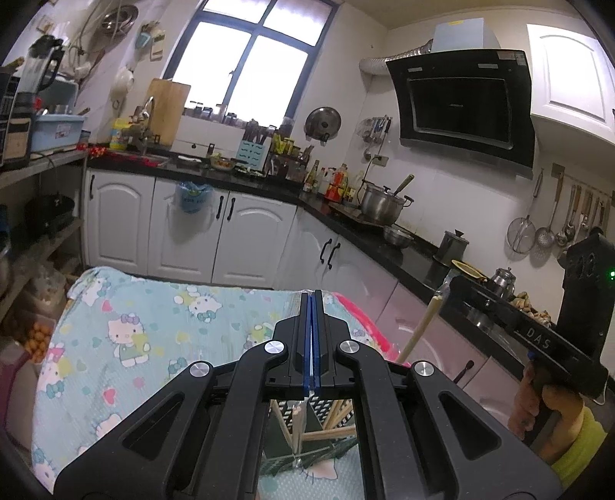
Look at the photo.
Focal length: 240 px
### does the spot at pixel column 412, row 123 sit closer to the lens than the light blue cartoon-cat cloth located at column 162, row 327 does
No

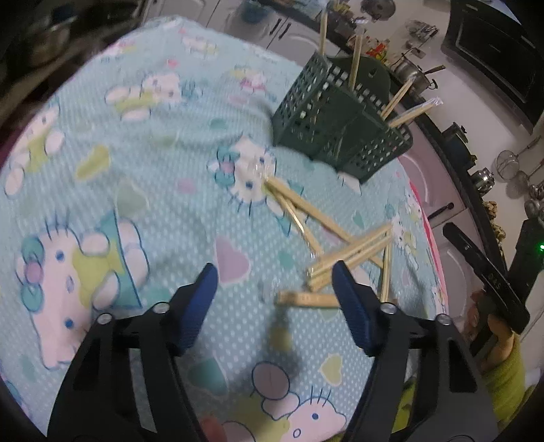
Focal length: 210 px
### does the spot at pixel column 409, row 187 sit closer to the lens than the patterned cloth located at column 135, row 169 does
No

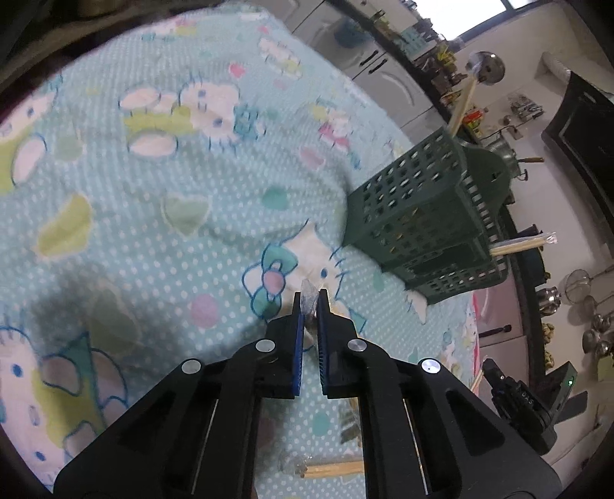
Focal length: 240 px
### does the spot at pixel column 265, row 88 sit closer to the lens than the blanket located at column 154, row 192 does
No

